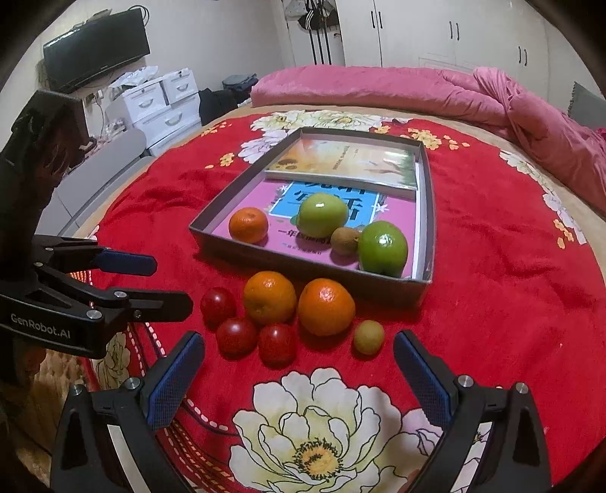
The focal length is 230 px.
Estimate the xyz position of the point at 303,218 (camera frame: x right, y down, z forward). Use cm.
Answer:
(0.3, -4.2, 20.4)

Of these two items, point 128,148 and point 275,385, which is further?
point 128,148

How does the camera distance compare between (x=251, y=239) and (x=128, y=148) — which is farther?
(x=128, y=148)

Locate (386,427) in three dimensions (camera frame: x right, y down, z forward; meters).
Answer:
(0.054, 0.101, 0.112)

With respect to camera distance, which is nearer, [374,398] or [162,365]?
[162,365]

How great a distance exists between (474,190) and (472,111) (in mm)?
511

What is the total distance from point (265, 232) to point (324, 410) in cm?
16.2

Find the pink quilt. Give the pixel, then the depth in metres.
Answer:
(379, 87), 0.536 metres

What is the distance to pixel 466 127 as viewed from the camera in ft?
1.467

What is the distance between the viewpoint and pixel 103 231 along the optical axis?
0.286 meters

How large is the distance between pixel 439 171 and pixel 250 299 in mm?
318

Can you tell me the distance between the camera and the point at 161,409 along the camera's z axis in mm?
60

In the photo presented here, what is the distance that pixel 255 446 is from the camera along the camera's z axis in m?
0.118

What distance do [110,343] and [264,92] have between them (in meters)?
0.880

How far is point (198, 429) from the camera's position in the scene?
0.129m

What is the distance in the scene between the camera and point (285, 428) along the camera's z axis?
0.125 metres

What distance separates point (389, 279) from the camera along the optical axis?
0.490ft

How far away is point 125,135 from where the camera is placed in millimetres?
833
